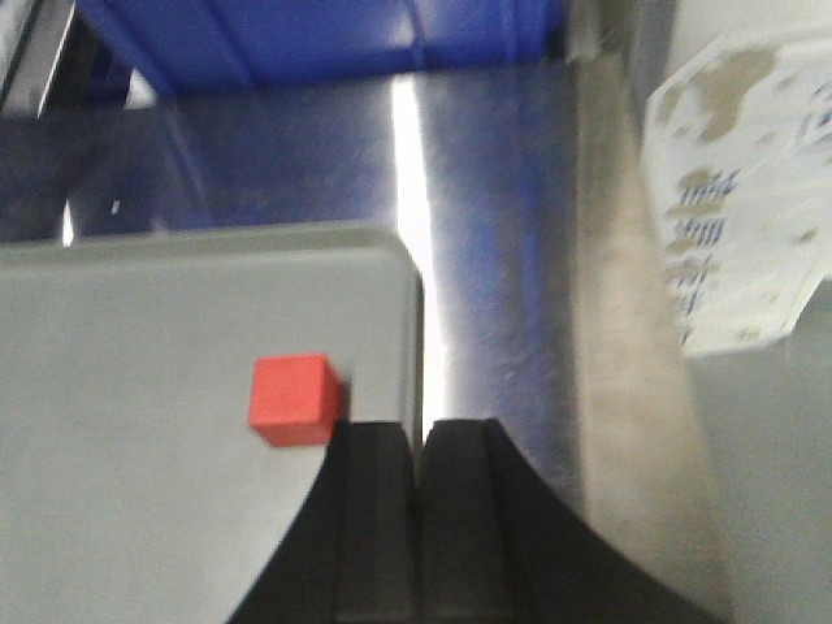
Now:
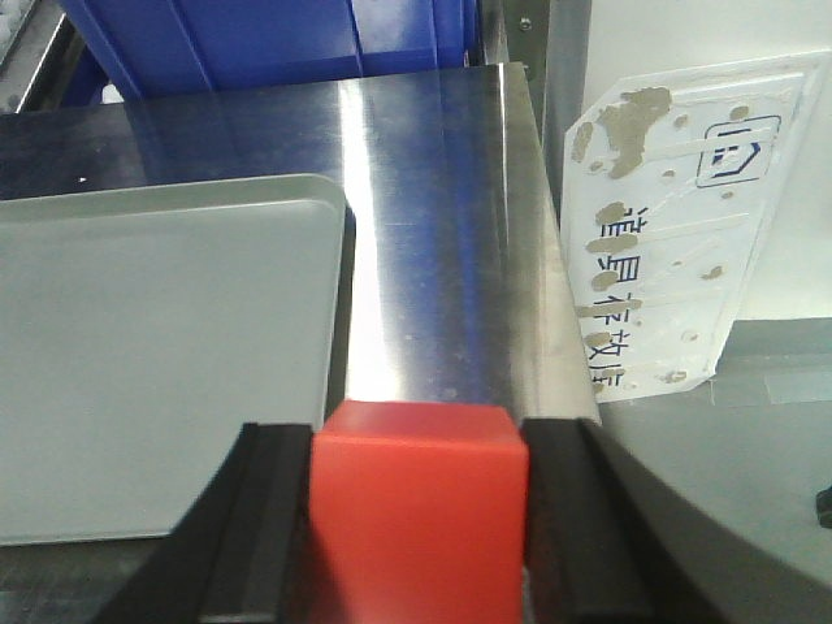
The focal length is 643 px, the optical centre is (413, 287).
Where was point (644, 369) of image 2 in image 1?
[714, 329]
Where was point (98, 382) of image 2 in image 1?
[147, 495]
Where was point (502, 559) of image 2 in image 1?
out of view
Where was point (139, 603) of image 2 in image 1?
on the gripper
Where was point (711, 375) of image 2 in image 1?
[788, 334]
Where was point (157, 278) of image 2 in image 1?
[205, 357]
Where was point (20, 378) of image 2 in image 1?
[66, 482]
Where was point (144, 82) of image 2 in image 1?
[174, 73]
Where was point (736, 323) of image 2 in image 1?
[822, 284]
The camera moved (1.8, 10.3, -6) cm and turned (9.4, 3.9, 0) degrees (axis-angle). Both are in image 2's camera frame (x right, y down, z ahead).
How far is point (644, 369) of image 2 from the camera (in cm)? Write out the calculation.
Same point in image 1: (714, 329)
Lens distortion: small
Corrected for the turn = (714, 329) rotated by (-9.4, -3.9, 0) degrees = (669, 434)
Disparity in y = 434 - 369 = 65 px
Pixels from centre = 434 - 287 = 147 px
Depth = (focal length × move down - pixels from centre × move ahead) / disparity = (643 × 10.3 - 147 × (-6)) / 65 = (6622.9 - (-882)) / 65 = 7504.9 / 65 = 115.5 cm
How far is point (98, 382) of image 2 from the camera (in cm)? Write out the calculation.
Same point in image 1: (147, 495)
Lens distortion: small
Corrected for the turn = (147, 495) rotated by (-9.4, -3.9, 0) degrees = (72, 629)
Disparity in y = 629 - 382 = 247 px
Pixels from centre = 629 - 287 = 342 px
Depth = (focal length × move down - pixels from centre × move ahead) / disparity = (643 × 10.3 - 342 × (-6)) / 247 = (6622.9 - (-2052)) / 247 = 8674.9 / 247 = 35.1 cm
